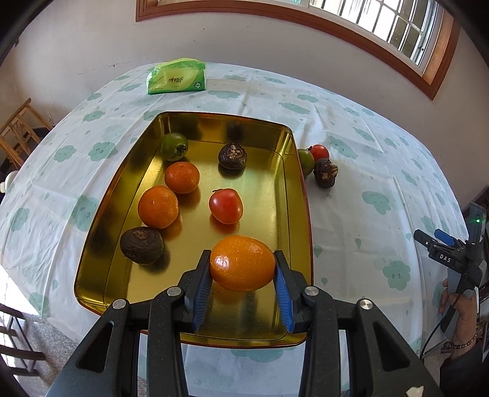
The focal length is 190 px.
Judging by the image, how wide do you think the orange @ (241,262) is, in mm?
37
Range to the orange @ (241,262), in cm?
9.8
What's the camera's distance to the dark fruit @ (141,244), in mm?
134
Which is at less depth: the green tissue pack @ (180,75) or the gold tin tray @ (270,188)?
gold tin tray
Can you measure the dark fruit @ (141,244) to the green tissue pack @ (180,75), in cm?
36.7
